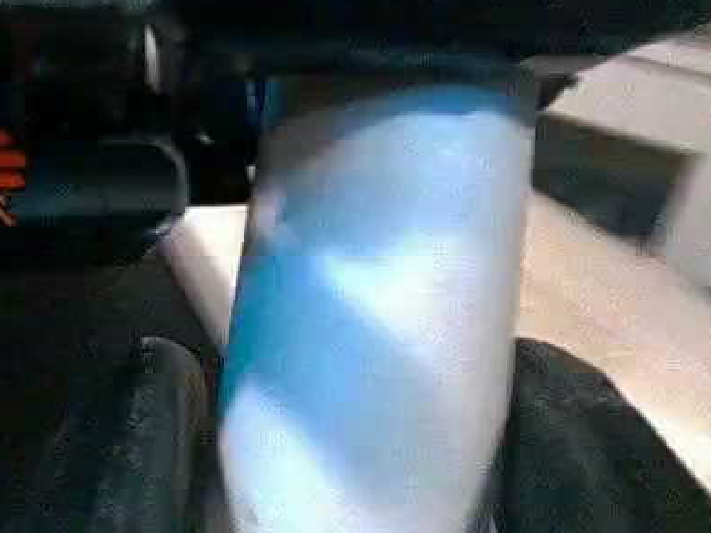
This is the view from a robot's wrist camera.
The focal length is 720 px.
1. How far apart, point to point, are the spot at pixel x=322, y=266 and the spot at pixel x=370, y=426?
around 1.9 cm
2. Camera-to-spot at pixel x=322, y=266 range?
around 8.3 cm
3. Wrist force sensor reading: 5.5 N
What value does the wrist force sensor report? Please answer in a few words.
5.5 N
4. Let me know the depth of the spot at pixel x=250, y=508.
around 8.0 cm
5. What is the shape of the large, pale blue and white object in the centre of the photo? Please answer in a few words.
Roughly cylindrical
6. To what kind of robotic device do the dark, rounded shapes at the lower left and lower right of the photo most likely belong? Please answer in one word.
Gripper
7. From this vantage point, how far off is the spot at pixel x=370, y=426?
around 8.0 cm
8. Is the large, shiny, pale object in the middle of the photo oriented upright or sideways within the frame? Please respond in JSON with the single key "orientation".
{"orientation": "upright"}
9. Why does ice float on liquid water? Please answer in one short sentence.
Ice floats because it is less dense than liquid water.
